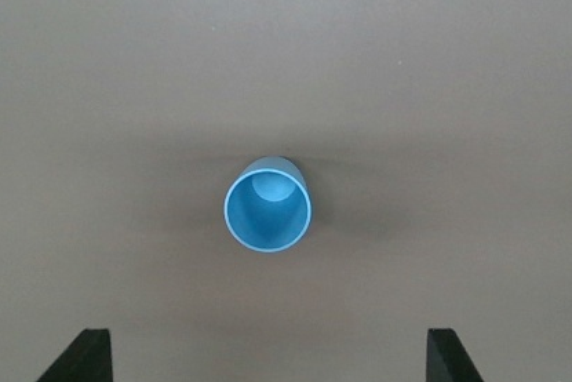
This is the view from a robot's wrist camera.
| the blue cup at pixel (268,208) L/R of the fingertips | left |
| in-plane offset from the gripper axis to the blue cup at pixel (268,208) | left: 3 centimetres / down: 5 centimetres |
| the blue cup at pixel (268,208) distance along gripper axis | 42 centimetres |
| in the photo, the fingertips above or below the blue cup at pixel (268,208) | below |
